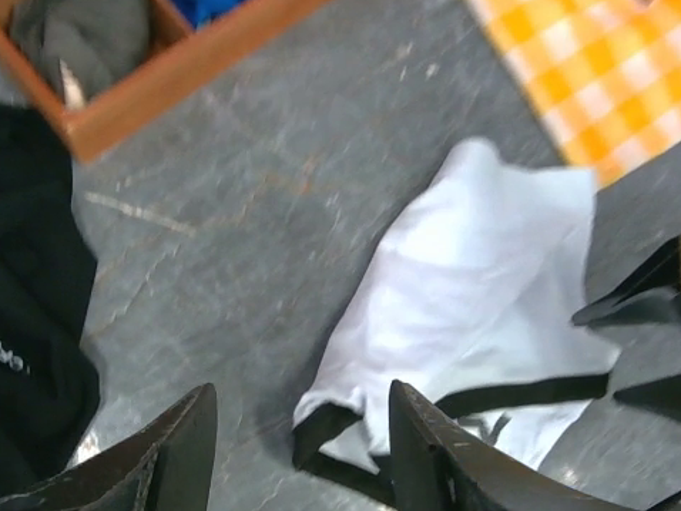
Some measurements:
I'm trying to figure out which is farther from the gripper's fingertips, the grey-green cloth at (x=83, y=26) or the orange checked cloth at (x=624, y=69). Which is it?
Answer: orange checked cloth
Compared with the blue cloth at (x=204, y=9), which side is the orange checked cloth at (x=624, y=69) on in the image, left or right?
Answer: right
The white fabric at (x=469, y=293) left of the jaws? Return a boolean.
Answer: false
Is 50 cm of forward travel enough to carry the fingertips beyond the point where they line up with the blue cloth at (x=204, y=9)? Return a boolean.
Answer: true
